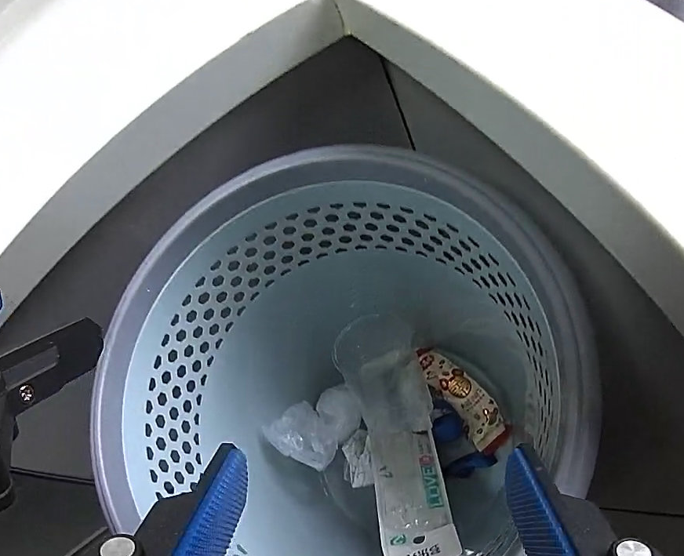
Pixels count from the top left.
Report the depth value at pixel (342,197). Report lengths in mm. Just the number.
276
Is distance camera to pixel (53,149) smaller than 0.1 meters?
no
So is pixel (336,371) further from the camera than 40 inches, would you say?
no
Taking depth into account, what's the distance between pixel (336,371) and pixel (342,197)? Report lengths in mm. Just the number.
205
